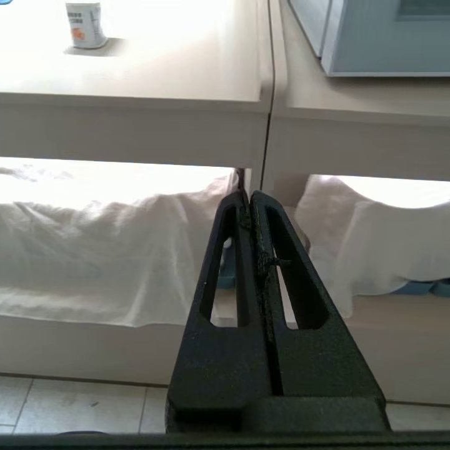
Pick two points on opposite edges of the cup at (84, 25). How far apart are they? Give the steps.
Physical size ≈ 4.1 cm
Opposite edges: (70, 28), (100, 22)
Size in the image = sqrt((100 - 70)^2 + (28 - 22)^2) = 31 px
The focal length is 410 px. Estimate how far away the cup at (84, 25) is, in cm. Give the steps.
Depth = focal length * physical size / size in the image = 410 * 4.1 / 31 = 54.2 cm
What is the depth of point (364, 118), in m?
0.475
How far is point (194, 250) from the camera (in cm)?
81.4
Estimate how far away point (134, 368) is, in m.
1.059
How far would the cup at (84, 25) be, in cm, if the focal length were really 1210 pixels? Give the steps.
Depth = focal length * physical size / size in the image = 1210 * 4.1 / 31 = 160.0 cm
